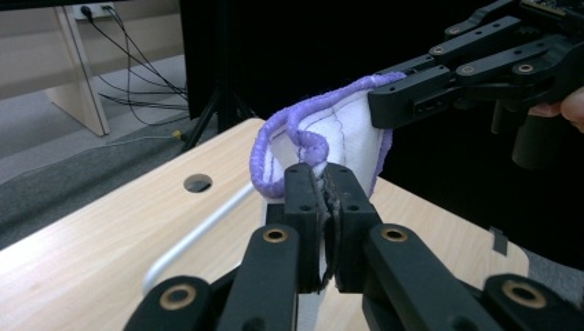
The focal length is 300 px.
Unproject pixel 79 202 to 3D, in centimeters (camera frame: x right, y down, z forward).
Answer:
(-89.0, 15.2, 124.0)

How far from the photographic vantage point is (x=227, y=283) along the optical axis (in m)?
0.066

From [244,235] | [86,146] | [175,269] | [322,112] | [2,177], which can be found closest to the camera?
[322,112]

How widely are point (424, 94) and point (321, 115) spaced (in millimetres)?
52

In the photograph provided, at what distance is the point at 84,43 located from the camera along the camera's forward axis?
132.7cm

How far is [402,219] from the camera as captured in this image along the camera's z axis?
0.515m

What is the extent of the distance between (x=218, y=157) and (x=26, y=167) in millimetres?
1308

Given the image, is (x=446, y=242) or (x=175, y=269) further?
(x=446, y=242)

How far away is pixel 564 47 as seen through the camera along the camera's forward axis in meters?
0.135

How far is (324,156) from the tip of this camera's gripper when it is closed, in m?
0.013

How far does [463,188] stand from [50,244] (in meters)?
1.230

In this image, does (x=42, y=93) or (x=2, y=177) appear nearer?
(x=2, y=177)

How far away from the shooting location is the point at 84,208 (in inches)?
17.97

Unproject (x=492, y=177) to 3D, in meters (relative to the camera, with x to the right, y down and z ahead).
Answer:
(0.718, 0.041, 1.064)

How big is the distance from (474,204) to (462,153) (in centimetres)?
23.0

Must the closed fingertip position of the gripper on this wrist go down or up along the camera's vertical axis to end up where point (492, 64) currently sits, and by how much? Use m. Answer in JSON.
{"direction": "up", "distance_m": 0.056}

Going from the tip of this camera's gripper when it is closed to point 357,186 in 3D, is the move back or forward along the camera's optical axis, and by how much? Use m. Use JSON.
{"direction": "back", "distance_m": 0.026}

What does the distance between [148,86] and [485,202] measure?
201.2 cm

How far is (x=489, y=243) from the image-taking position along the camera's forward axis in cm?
49.5

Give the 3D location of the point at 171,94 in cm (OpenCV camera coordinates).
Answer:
(-81.0, -47.8, 200.2)

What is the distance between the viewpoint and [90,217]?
1.461 feet

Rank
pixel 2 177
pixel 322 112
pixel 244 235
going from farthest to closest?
pixel 2 177, pixel 244 235, pixel 322 112

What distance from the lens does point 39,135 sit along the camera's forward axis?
1.530 m

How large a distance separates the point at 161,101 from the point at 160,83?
0.559 feet

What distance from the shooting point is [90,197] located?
1264mm

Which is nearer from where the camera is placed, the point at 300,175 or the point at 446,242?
the point at 300,175

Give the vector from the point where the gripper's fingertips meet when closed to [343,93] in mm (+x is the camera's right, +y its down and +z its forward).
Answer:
(17, -45, 41)
